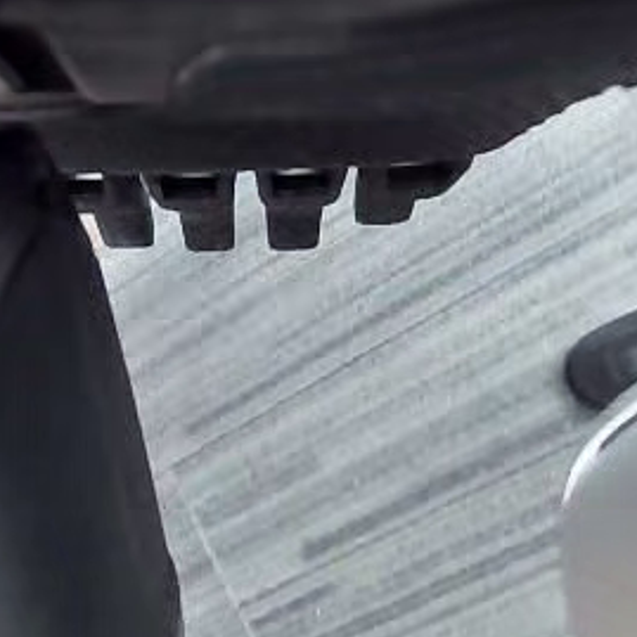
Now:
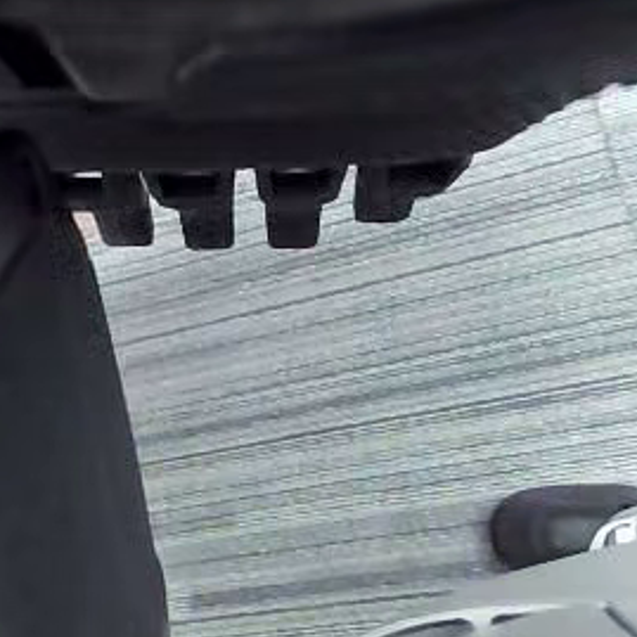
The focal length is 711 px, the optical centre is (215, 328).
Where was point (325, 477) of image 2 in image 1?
[394, 392]
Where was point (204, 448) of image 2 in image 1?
[269, 408]
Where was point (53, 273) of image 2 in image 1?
on the gripper
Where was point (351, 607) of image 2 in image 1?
[463, 505]
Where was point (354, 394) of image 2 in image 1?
[393, 305]
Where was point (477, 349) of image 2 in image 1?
[495, 221]
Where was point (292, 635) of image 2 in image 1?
[416, 552]
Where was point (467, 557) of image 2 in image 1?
[557, 418]
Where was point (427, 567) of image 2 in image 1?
[521, 441]
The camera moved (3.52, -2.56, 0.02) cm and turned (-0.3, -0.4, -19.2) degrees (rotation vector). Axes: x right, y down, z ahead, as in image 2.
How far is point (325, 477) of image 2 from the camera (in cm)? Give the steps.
Match in image 1: (394, 392)
Lens distortion: small
Corrected for the turn = (394, 392) rotated by (0.3, 0.4, 19.2) degrees = (369, 445)
Shift in x = 369 - 325 = 44 px
Pixels from centre = 369 - 215 = 154 px
Depth = (focal length · move right - pixels from centre · move ahead) / shift = (711 · 3.52 - 154 · 0.02) / 44 = (2502.72 - 3.08) / 44 = 2499.64 / 44 = 56.8 cm
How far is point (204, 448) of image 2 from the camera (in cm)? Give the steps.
Match in image 1: (269, 408)
Lens distortion: small
Corrected for the turn = (269, 408) rotated by (0.3, 0.4, 19.2) degrees = (245, 418)
Shift in x = 245 - 204 = 41 px
Pixels from centre = 245 - 215 = 30 px
Depth = (focal length · move right - pixels from centre · move ahead) / shift = (711 · 3.52 - 30 · 0.02) / 41 = (2502.72 - 0.6) / 41 = 2502.12 / 41 = 61.0 cm
